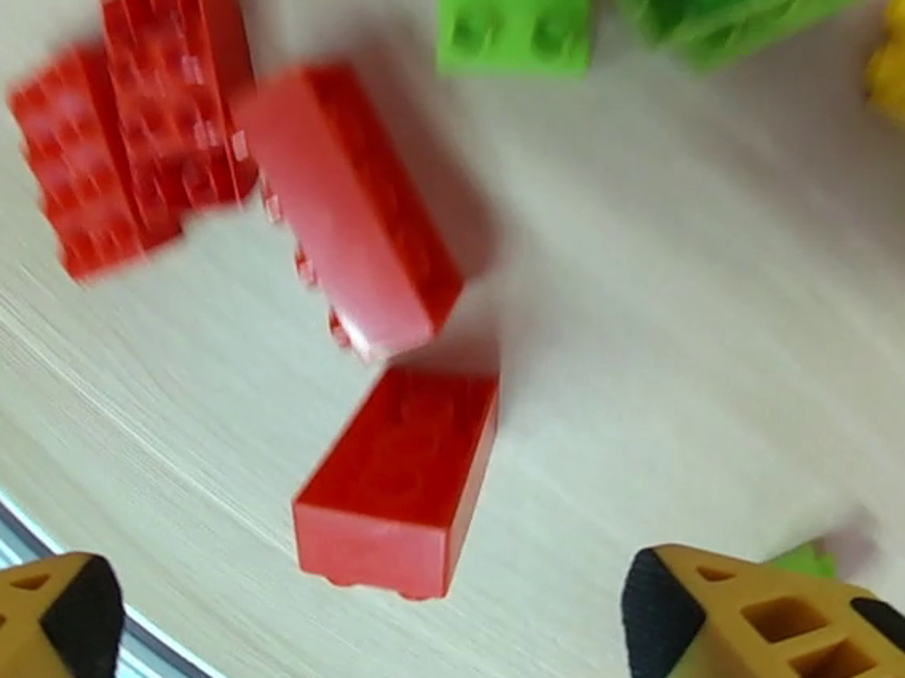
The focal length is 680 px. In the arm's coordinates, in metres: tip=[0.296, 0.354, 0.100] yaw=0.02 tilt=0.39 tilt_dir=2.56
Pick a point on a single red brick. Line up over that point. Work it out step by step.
Single red brick: at (399, 479)
Going straight down, the gripper lands at: (447, 454)
Offset right in the image ≈ -0.008 m
Offset up in the image ≈ -0.004 m
Image right, in the arm's axes = (cos(yaw), sin(yaw)) = (cos(0.02), sin(0.02)) = (1.000, 0.020)
Image up, in the arm's axes = (-sin(yaw), cos(yaw)) = (-0.020, 1.000)
Move = offset right * image right + offset up * image up = -0.008 * (1.000, 0.020) + (-0.004) * (-0.020, 1.000) = (-0.008, -0.004) m
New position = tip + move = (0.296, 0.354) + (-0.008, -0.004) = (0.288, 0.350) m
Length of the move = sqrt((-0.008)^2 + (-0.004)^2) = 0.009 m
Lined up already (within 0.02 m)? 0.009 < 0.02, so yes
